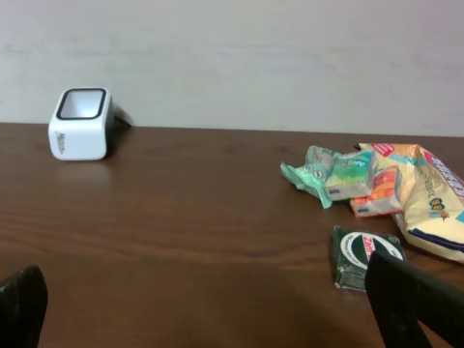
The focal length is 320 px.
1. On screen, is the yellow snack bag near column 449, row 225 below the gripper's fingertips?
no
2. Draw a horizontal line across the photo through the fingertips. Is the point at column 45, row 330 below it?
yes
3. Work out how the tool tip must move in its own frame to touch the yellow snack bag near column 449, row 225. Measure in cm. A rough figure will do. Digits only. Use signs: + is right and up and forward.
+24, -10, +18
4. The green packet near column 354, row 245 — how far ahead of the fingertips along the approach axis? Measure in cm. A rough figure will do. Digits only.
19
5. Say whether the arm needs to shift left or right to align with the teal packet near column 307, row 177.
right
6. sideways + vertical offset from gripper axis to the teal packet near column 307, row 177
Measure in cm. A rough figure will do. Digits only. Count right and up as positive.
+14, -11
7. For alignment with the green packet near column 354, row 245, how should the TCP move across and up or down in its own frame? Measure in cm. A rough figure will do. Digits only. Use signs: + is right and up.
+16, -13
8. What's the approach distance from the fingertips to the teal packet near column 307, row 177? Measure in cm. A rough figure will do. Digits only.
31
